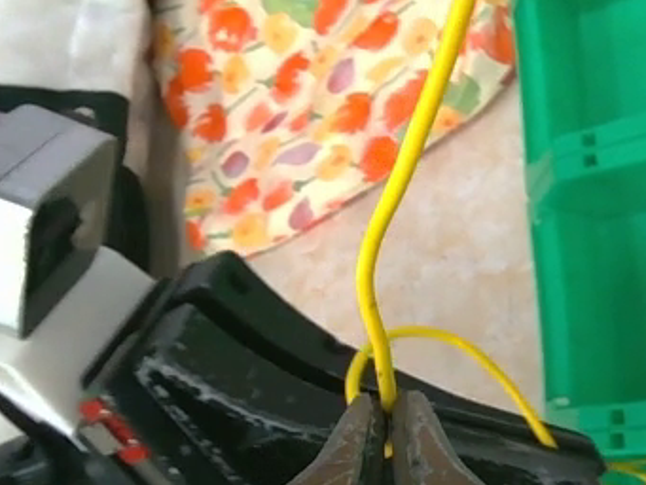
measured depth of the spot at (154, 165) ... 27.2 in
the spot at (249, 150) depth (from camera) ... 23.9 in
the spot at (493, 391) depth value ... 17.9 in
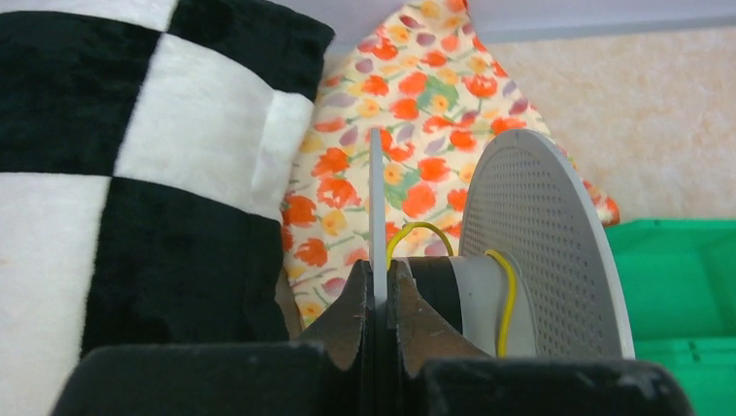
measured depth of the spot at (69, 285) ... 10.0 in
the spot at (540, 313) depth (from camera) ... 5.8 in
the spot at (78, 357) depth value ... 9.5 in
